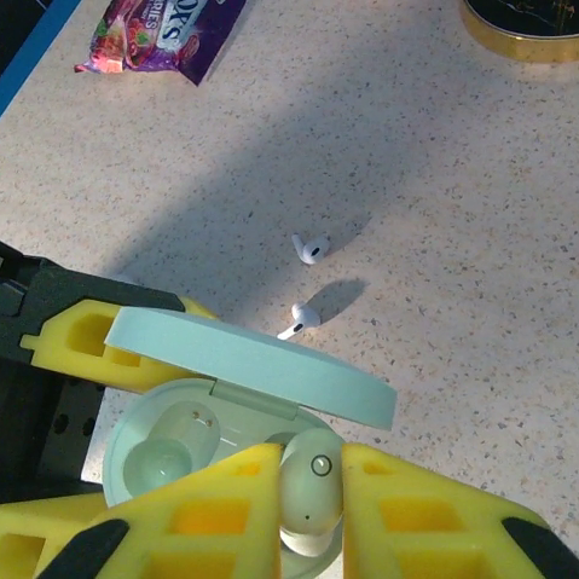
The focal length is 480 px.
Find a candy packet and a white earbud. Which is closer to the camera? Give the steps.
Candy packet: at (143, 34), depth ≈ 45.5 cm
White earbud: at (316, 249), depth ≈ 33.0 cm
Comparison: 33.0 < 45.5
Closer: white earbud
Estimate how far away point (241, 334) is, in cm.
8.4
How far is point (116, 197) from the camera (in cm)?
43.6
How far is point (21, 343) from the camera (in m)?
0.116
